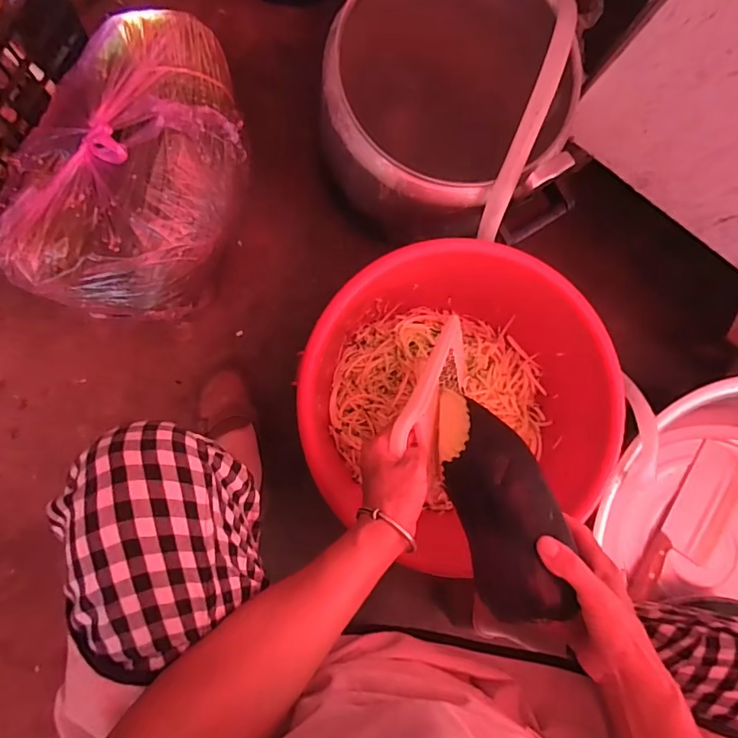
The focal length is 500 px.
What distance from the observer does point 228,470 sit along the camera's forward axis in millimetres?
394

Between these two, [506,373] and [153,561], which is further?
[506,373]

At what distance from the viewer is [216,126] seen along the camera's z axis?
24.96 inches

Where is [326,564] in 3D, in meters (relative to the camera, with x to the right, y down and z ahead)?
(-0.034, 0.156, 0.406)

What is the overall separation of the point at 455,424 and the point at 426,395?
4.1 centimetres

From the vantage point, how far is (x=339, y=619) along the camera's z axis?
1.296 feet

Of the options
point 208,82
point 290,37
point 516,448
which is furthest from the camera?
point 290,37

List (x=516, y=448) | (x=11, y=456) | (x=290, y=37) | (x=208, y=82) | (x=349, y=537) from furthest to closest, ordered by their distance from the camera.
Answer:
(x=290, y=37) > (x=11, y=456) > (x=208, y=82) > (x=516, y=448) > (x=349, y=537)

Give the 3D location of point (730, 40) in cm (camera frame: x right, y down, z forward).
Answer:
(36.9, -33.5, 52.1)

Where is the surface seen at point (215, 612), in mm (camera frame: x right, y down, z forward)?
(-108, 171, 353)

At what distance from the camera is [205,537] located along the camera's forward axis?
13.45 inches

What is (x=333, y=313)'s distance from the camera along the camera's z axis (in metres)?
0.606

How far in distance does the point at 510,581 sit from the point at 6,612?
77.1cm

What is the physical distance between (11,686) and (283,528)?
19.50 inches

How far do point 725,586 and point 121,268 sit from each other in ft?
3.467

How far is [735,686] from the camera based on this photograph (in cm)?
41.5

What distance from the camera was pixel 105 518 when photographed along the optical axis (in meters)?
0.312

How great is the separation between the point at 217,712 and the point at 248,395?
0.504 meters

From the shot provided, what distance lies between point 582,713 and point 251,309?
0.664 m

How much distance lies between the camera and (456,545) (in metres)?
0.524

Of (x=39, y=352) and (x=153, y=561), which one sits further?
(x=39, y=352)

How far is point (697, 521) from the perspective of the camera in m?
0.863

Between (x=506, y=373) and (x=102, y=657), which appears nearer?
(x=102, y=657)
